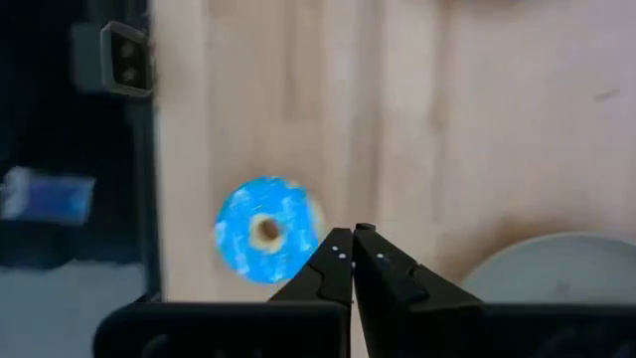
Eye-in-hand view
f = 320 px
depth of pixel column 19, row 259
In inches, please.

Measured from the camera, pixel column 19, row 259 is 11.4 inches away.

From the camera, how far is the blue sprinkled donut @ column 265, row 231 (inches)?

Seen from the camera, the blue sprinkled donut @ column 265, row 231 lies at a depth of 9.5 inches.

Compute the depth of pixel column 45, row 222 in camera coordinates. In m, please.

In camera coordinates, pixel column 45, row 222 has a depth of 0.283 meters.

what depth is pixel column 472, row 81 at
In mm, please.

From the viewpoint of this photo, pixel column 472, row 81 is 239 millimeters away.

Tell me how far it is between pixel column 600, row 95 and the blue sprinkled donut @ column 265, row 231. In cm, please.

A string stretched from pixel column 600, row 95 to the blue sprinkled donut @ column 265, row 231 would measure 26.7 centimeters.

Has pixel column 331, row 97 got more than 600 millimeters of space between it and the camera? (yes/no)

no

